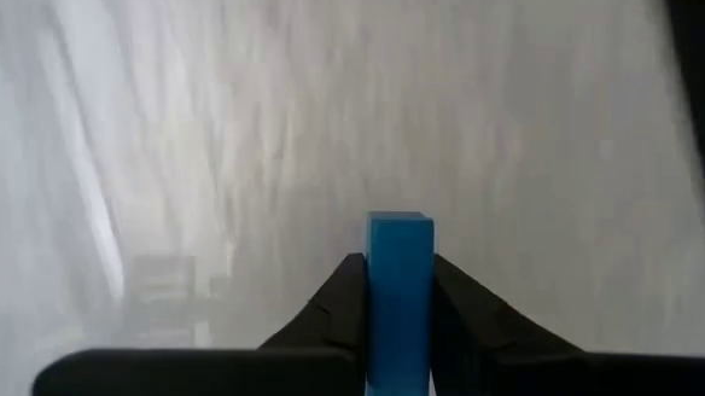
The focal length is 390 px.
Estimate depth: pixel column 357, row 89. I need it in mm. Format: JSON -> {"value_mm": 131}
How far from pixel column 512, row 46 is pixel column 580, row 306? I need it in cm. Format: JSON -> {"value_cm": 9.8}
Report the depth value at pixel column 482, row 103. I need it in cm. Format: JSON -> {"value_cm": 13.9}
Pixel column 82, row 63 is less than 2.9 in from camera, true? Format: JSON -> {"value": false}
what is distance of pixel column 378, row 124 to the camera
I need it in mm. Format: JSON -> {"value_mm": 131}
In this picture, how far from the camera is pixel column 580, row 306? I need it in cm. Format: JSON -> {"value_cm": 14.2}
